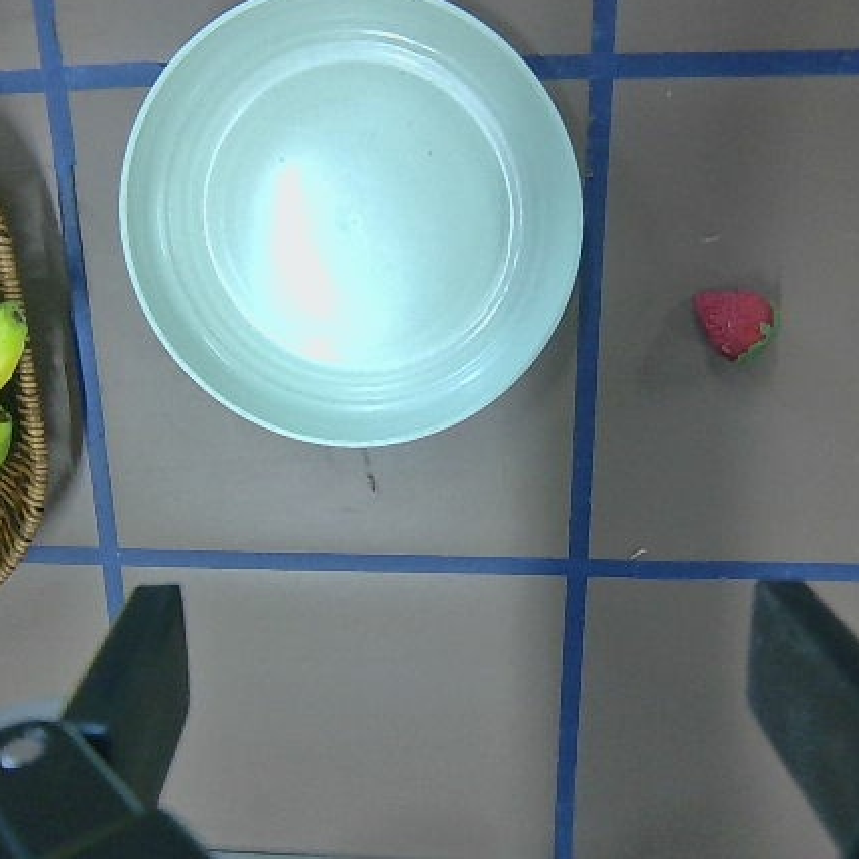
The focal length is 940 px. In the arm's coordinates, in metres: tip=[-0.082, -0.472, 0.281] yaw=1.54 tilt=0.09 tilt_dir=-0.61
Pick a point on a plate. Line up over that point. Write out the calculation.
Plate: at (351, 210)
Going straight down, the gripper lands at: (468, 286)
Gap right in the image: about -0.052 m
Gap up in the image: about 0.033 m
Image right, in the arm's axes = (cos(yaw), sin(yaw)) = (cos(1.54), sin(1.54)) = (0.031, 1.000)
Image up, in the arm's axes = (-sin(yaw), cos(yaw)) = (-1.000, 0.031)
Move = gap right * image right + gap up * image up = -0.052 * (0.031, 1.000) + 0.033 * (-1.000, 0.031) = (-0.035, -0.051) m
Target = tip + move = (-0.082, -0.472) + (-0.035, -0.051) = (-0.117, -0.523) m
Distance to move = sqrt((-0.035)^2 + (-0.051)^2) = 0.062 m
Already lined up (within 0.02 m)? 0.062 >= 0.02, so no
